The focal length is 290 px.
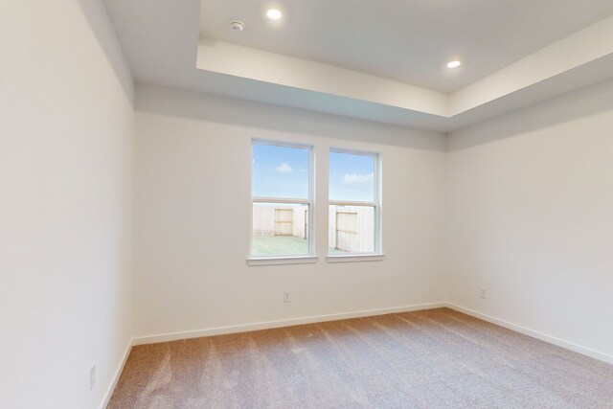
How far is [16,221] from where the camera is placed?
3.17ft

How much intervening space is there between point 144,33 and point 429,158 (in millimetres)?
3788

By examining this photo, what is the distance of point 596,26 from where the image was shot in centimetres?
236

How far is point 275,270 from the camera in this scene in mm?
3381

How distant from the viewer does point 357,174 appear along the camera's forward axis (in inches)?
159

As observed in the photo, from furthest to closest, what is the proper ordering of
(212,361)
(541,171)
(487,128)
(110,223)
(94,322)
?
(487,128) > (541,171) > (212,361) > (110,223) > (94,322)

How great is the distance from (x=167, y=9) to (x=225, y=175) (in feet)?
5.32

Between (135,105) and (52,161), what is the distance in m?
1.97

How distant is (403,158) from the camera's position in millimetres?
4145

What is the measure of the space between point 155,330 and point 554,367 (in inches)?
146

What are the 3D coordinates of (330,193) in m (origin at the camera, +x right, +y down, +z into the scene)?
(0.32, -0.14, 3.82)

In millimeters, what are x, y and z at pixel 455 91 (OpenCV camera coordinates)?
(1884, -1430, 3652)

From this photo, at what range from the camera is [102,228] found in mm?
1880

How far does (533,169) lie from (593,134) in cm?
60

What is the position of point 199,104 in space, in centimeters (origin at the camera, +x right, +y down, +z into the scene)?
(-115, -107, 312)

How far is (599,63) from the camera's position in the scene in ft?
7.98

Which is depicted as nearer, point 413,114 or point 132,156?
point 132,156

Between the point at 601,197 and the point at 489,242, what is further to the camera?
the point at 489,242

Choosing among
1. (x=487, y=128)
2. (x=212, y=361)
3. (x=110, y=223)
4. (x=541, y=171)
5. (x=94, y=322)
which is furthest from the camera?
(x=487, y=128)

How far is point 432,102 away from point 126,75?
334cm

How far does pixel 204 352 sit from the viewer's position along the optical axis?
271 centimetres

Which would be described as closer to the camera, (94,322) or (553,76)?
(94,322)

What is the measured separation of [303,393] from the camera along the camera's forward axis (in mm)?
2121
